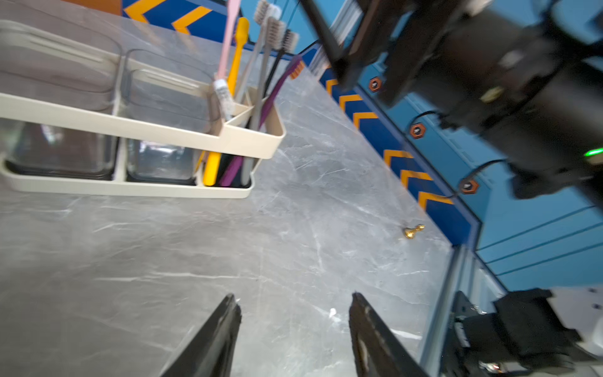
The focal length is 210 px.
**How much farther from the camera is pixel <57, 13> than pixel <187, 331>? Tell me briefly.**
12.0 centimetres, approximately.

**closer to camera: pixel <63, 265> or pixel <127, 183>? Tell me briefly.**
Pixel <63, 265>.

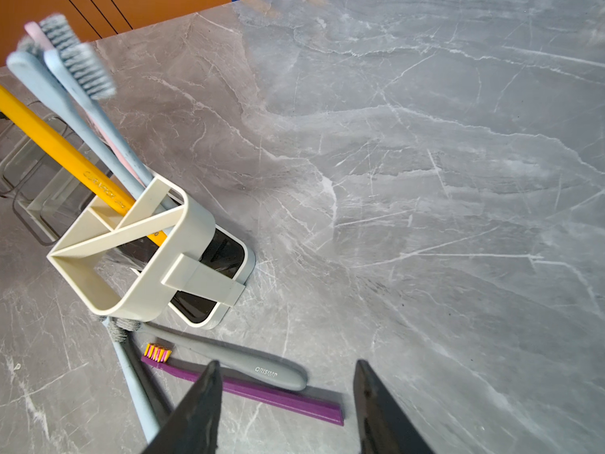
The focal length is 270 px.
**How much farther from the camera is pixel <196, 153> than pixel <530, 170>? Tell me briefly.**
8.3 centimetres, approximately.

**closer to camera: pixel <270, 256> or pixel <314, 105>? Tell me briefly.**
Pixel <270, 256>.

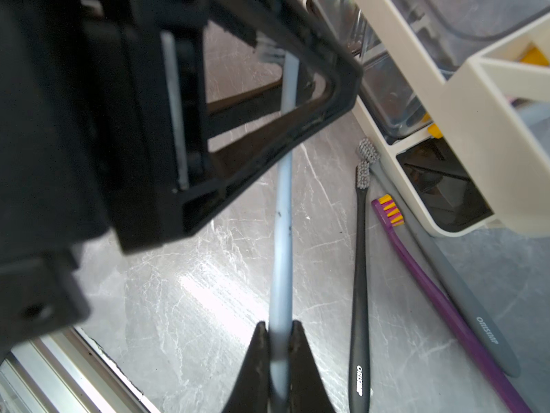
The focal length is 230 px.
**How much farther from the camera is pixel <184, 364> than pixel <489, 56>? Tell me briefly.**
12.2 centimetres, approximately.

